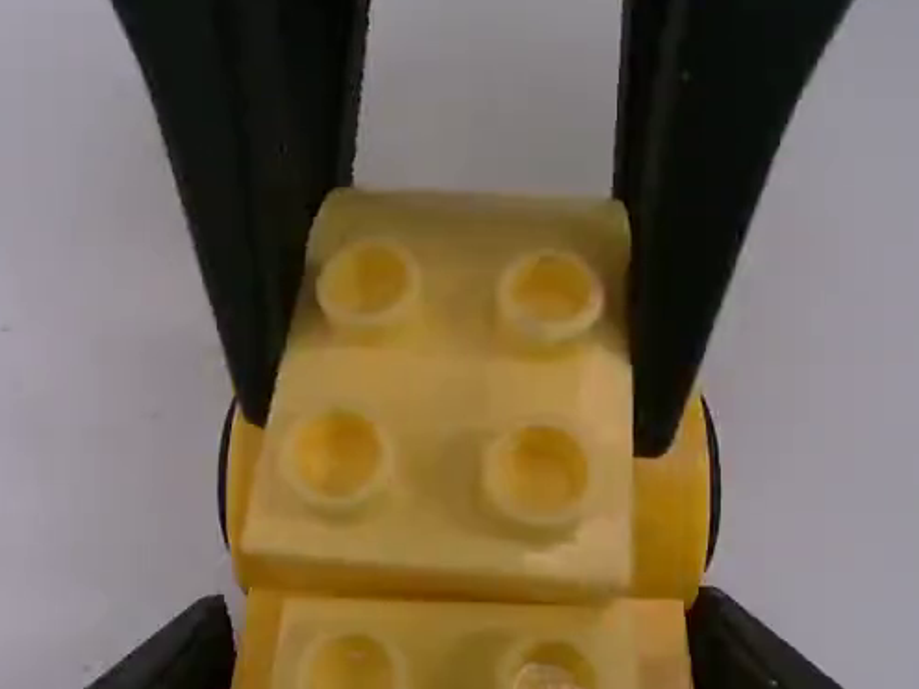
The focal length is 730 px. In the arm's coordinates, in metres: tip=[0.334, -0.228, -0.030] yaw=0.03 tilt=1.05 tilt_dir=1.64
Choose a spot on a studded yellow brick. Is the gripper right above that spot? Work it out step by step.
Studded yellow brick: pixel (440, 395)
Going straight down, the gripper lands at: (458, 634)
Offset right in the image ~ 0.002 m
Offset up in the image ~ 0.011 m
Image right, in the arm's axes = (cos(yaw), sin(yaw)) = (cos(0.03), sin(0.03)) = (1.000, 0.030)
Image up, in the arm's axes = (-sin(yaw), cos(yaw)) = (-0.030, 1.000)
Move = offset right * image right + offset up * image up = 0.002 * (1.000, 0.030) + 0.011 * (-0.030, 1.000) = (0.002, 0.011) m
Goal = tip + move = (0.334, -0.228) + (0.002, 0.011) = (0.336, -0.217) m
Length of the move = sqrt(0.002**2 + 0.011**2) = 0.011 m
Lined up (within 0.02 m)? 0.011 < 0.02, so yes
